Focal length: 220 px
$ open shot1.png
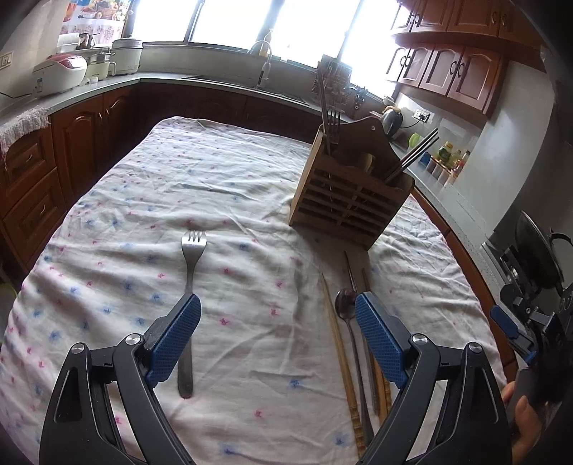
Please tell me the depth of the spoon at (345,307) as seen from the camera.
22.8 centimeters

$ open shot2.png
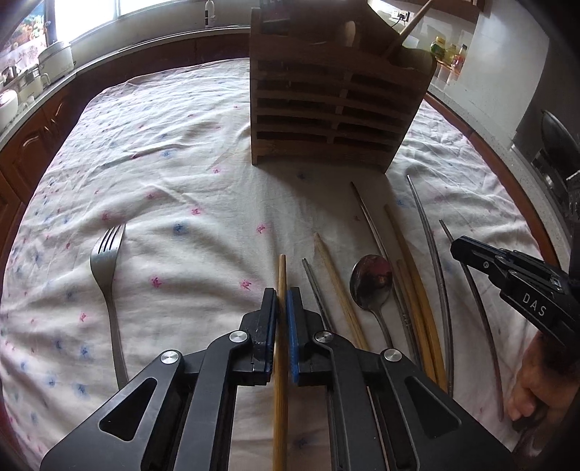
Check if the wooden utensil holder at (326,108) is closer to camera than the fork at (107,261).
no

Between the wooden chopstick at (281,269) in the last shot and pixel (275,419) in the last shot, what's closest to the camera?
pixel (275,419) in the last shot

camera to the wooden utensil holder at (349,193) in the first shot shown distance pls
28.2 centimeters

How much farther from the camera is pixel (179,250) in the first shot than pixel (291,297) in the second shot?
11.8 centimeters

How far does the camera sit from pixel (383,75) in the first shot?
137.4 centimeters

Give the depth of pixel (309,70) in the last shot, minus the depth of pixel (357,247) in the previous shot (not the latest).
-21.1 centimeters

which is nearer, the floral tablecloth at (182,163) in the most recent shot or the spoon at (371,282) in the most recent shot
the spoon

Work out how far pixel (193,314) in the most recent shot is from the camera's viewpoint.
12.1 centimeters

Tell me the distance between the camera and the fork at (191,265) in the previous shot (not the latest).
21.6 centimeters

